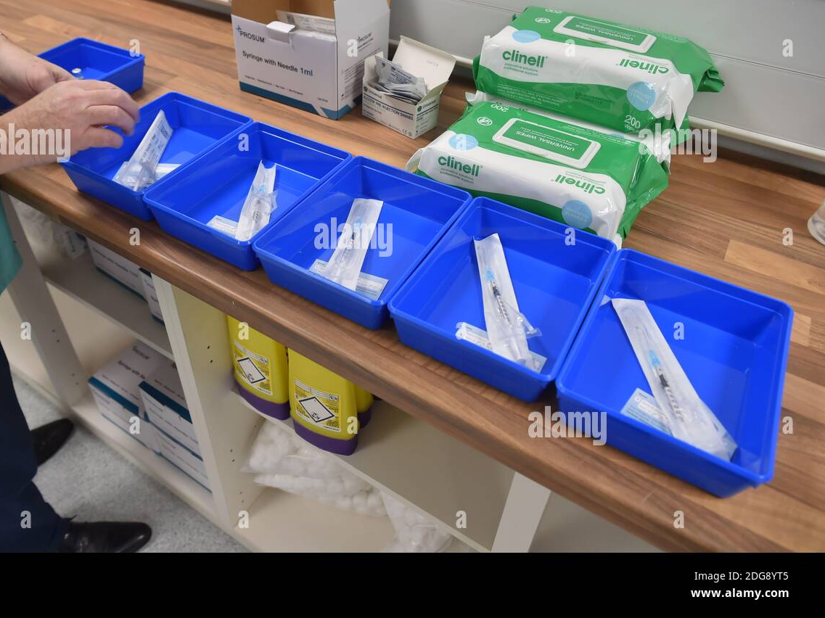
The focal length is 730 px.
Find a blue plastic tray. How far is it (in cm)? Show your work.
Position in the image: (707, 358)
Endpoints: (599, 294), (775, 442)
Size in pixels = sqrt((775 - 599)^2 + (442 - 294)^2) = 230 px
Physical size: about 21.2 cm
Depth = focal length * physical size / size in pixels = 730 * 21.2 / 230 = 67.3 cm
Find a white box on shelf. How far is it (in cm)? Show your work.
Position in the image: (401, 107)
Endpoints: (385, 125), (435, 48)
Size in pixels = sqrt((435 - 385)^2 + (125 - 48)^2) = 92 px
Physical size: about 12.3 cm
Depth = focal length * physical size / size in pixels = 730 * 12.3 / 92 = 97.6 cm
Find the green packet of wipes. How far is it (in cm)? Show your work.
Position in the image: (546, 165)
Endpoints: (419, 149), (659, 192)
Size in pixels = sqrt((659 - 419)^2 + (192 - 149)^2) = 244 px
Physical size: about 26.4 cm
Depth = focal length * physical size / size in pixels = 730 * 26.4 / 244 = 79.0 cm
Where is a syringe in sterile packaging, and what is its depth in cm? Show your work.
Position in the image: (672, 381)
Endpoints: (620, 299), (725, 459)
Size in pixels = sqrt((725 - 620)^2 + (459 - 299)^2) = 191 px
Physical size: about 17.1 cm
Depth = focal length * physical size / size in pixels = 730 * 17.1 / 191 = 65.4 cm
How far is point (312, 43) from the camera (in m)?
0.96
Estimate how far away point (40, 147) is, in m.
0.79
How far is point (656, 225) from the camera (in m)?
0.84
